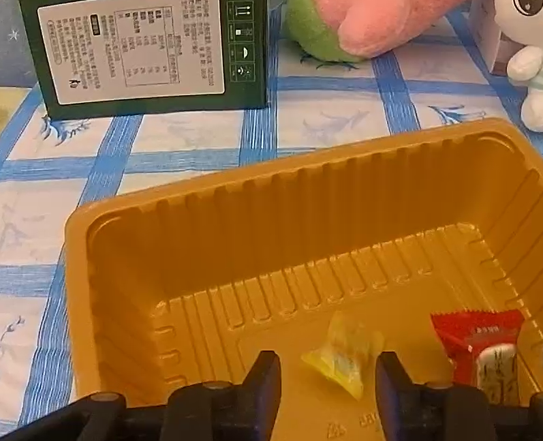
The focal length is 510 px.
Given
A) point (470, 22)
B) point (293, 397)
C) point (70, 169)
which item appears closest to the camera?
point (293, 397)

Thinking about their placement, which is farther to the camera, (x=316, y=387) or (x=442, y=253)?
(x=442, y=253)

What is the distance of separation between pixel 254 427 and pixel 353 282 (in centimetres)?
21.0

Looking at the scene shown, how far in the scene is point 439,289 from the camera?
0.955 feet

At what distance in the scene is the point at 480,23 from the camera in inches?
19.69

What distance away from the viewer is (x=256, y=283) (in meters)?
0.30

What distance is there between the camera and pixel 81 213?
256mm

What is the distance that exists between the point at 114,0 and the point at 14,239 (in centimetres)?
19.2

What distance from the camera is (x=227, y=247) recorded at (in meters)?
0.28

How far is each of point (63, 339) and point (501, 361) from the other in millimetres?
241

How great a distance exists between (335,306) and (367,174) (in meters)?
0.08

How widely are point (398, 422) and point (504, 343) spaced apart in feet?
0.52

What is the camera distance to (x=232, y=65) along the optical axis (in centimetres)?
39.7

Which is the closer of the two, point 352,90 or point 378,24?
point 378,24

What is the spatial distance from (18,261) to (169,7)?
0.21m

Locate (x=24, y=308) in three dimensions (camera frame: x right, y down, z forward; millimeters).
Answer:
(-158, 53, 293)

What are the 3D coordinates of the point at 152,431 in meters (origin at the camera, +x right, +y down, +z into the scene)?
(-0.023, 0.040, 0.089)

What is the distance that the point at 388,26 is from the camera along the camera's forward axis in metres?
0.39

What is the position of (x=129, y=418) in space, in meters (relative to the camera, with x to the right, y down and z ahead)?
(-0.028, 0.038, 0.091)

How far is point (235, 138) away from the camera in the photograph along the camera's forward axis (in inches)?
15.73

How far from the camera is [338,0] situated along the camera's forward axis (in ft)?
1.36

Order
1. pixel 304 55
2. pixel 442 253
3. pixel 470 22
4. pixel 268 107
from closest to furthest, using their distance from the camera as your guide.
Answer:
pixel 442 253 → pixel 268 107 → pixel 304 55 → pixel 470 22

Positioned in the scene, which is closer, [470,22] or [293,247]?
[293,247]
